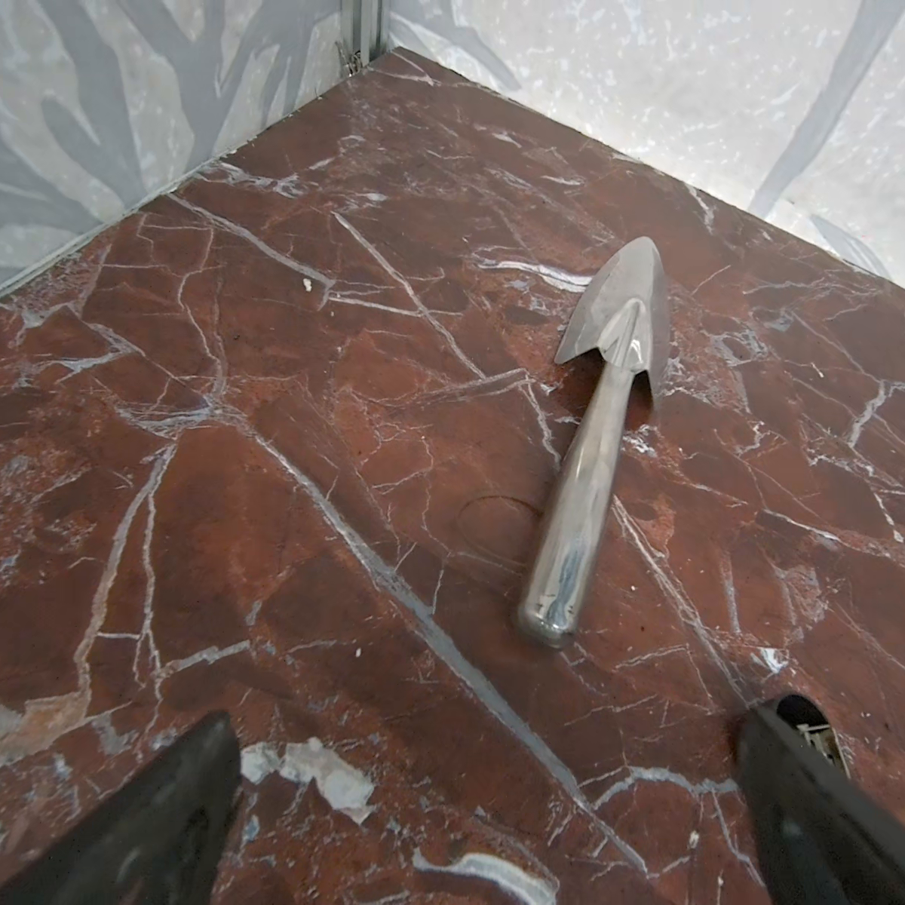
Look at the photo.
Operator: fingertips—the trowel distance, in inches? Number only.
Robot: 9.1
